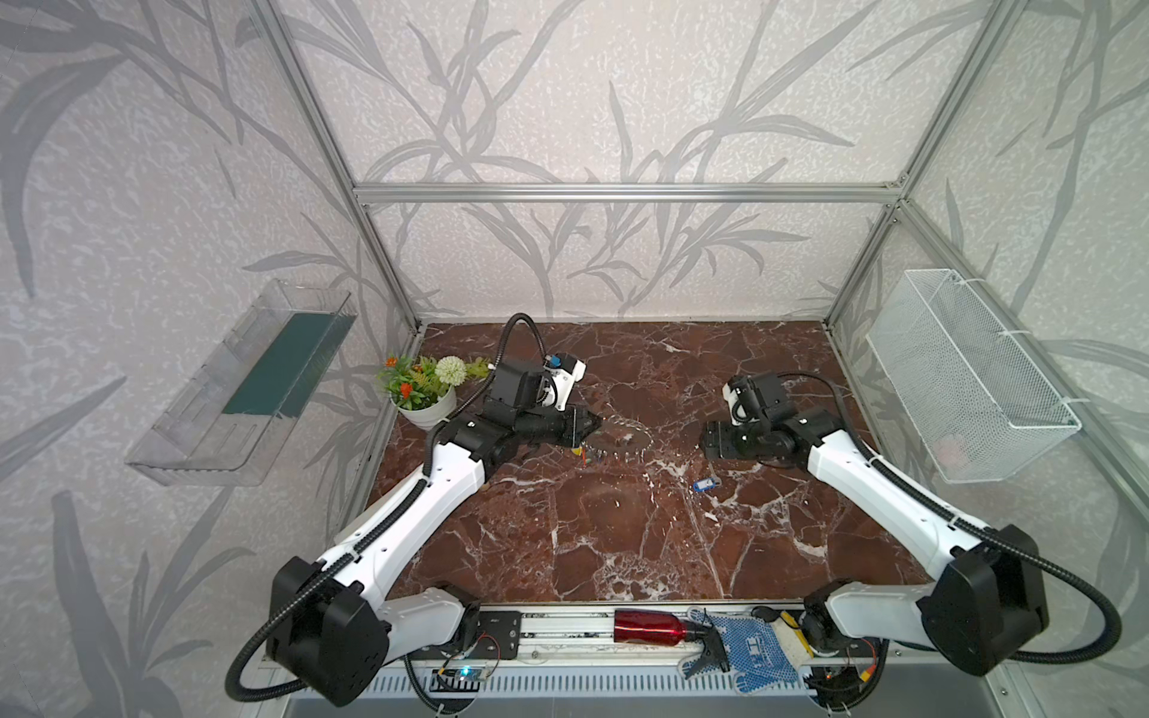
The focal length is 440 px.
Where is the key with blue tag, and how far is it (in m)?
(708, 483), 0.926 m
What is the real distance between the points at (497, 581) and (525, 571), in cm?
5.4
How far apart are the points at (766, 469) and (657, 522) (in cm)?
27.2
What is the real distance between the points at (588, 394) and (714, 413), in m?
0.307
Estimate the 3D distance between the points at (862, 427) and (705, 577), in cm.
52.6
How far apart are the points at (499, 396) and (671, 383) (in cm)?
59.2
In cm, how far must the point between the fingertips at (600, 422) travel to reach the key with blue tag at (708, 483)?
31.4
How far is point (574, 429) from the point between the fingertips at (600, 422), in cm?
10.9
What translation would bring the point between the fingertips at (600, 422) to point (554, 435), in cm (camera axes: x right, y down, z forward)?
-7.0, 0.7, -9.5
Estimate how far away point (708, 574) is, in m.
0.820
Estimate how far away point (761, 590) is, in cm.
80.2
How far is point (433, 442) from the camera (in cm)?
54.3
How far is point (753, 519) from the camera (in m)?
0.885
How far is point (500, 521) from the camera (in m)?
0.882
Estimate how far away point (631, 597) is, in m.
0.793
